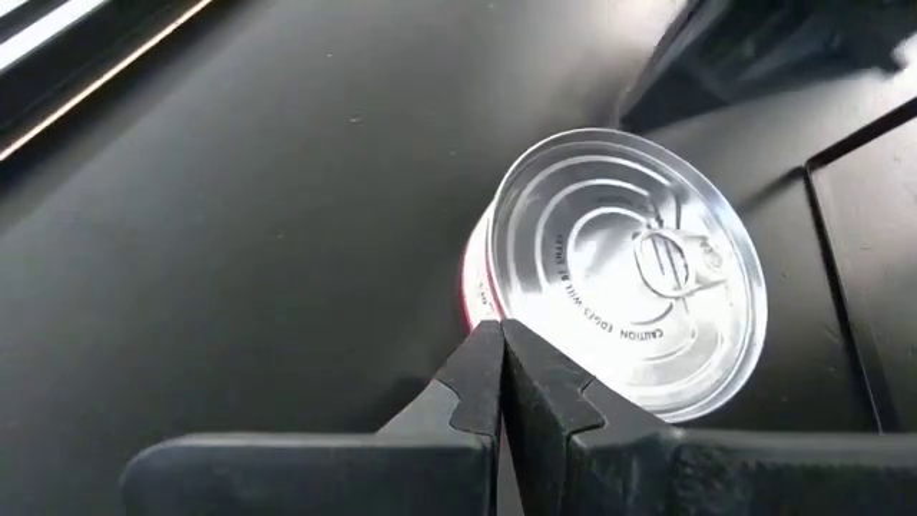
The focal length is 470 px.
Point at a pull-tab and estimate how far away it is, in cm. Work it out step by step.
Location: (702, 257)
Opposite edges: (636, 263), (721, 263)
Span in pixels = 721 − 636 = 85 px
True span ≈ 2.3 cm
Distance = focal length × true span ÷ span in pixels = 470 × 2.3 ÷ 85 = 12.7 cm
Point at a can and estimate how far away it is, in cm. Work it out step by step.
Location: (619, 264)
Opposite edges: (493, 200), (763, 332)
Span in pixels = √((763 − 493)² + (332 − 200)²) = 301 px
True span ≈ 7.8 cm
Distance = focal length × true span ÷ span in pixels = 470 × 7.8 ÷ 301 = 12.2 cm
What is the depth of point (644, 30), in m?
0.214
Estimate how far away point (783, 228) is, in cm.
19.3
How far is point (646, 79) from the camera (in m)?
0.162
